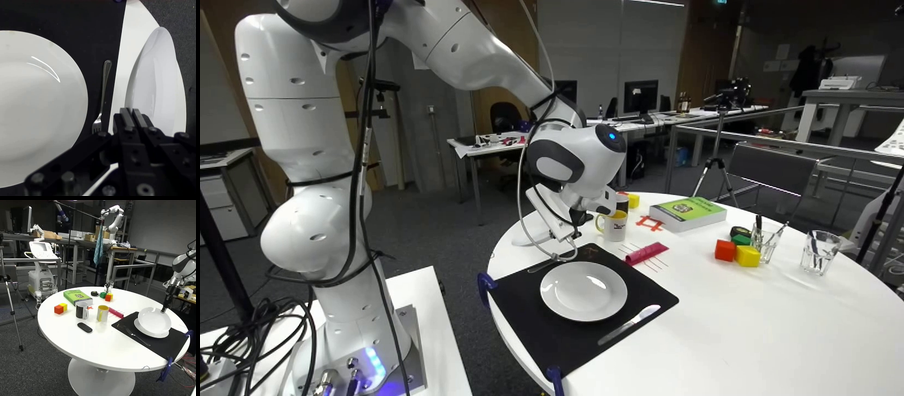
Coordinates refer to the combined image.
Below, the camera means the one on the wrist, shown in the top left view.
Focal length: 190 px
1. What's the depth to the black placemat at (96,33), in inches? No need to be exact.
13 inches
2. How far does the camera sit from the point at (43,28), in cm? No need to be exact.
27 centimetres
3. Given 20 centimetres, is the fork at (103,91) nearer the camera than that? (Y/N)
N
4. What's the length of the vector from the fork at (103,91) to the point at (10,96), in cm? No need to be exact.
18 centimetres
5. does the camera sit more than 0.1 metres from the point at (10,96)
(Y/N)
Y
